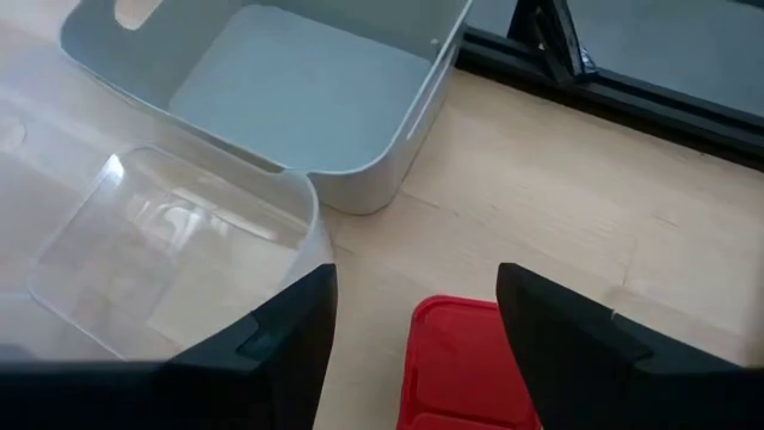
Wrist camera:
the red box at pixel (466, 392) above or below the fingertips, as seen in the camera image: below
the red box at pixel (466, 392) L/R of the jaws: right
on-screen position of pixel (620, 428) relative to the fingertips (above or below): below
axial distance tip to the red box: 1 cm
